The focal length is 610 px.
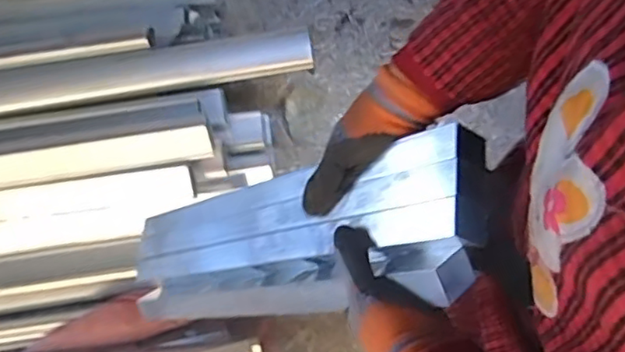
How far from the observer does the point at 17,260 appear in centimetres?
123.4

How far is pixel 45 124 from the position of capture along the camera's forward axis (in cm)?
123.4

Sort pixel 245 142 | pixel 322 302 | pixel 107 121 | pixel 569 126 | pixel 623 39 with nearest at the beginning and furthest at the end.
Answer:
pixel 623 39, pixel 569 126, pixel 322 302, pixel 107 121, pixel 245 142

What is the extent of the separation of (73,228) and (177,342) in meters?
0.309

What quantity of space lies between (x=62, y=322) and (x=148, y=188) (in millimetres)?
339

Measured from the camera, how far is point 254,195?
66.2 cm

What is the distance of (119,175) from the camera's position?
3.911ft

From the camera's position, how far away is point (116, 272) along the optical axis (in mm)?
1257

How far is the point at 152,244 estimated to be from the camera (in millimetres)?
822

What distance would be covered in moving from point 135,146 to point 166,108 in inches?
4.29

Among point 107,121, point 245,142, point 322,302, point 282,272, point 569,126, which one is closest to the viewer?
point 569,126

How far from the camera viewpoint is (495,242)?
0.467 m

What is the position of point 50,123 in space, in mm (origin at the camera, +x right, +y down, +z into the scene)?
(-532, -107, 1235)

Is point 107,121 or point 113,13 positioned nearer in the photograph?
point 107,121

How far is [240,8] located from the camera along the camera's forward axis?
149.2 centimetres

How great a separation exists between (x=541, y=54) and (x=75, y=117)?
107.3cm

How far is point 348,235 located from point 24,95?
985 mm

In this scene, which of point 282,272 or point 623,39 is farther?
point 282,272

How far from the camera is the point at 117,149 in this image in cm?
116.7

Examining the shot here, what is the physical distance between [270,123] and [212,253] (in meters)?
0.716

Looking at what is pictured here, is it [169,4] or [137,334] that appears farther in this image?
[169,4]

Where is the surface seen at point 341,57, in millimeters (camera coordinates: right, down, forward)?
(68, -283, 1461)

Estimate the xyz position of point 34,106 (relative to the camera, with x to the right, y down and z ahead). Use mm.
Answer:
(-569, -143, 1248)
